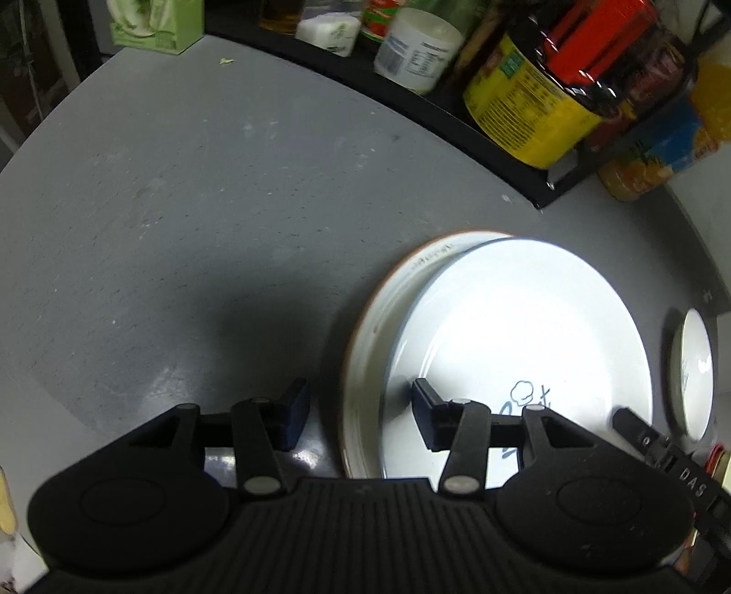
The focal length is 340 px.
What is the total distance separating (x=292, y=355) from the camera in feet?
0.585

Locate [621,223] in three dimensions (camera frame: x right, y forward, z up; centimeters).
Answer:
(31.0, 30.8, 10.2)

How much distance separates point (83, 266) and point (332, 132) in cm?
18.9

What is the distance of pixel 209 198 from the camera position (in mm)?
185

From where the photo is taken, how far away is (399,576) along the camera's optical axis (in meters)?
0.038

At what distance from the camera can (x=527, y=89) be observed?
0.570 ft

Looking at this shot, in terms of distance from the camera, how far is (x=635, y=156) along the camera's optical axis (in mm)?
258

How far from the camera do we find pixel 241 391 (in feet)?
0.547

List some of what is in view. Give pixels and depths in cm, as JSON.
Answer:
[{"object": "grey counter", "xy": [183, 182], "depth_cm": 18.2}]

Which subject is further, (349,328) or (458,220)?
(458,220)

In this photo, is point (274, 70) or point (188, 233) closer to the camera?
point (188, 233)

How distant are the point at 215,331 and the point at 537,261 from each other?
0.187 metres

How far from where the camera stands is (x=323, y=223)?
0.201 metres

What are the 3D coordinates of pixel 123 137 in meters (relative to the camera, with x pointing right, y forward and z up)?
(-0.168, 0.175, 0.122)

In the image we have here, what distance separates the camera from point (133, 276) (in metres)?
0.162

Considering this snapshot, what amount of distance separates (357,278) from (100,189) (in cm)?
18.2

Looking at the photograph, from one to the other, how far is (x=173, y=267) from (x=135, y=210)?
49 mm

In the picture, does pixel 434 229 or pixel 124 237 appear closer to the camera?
pixel 124 237
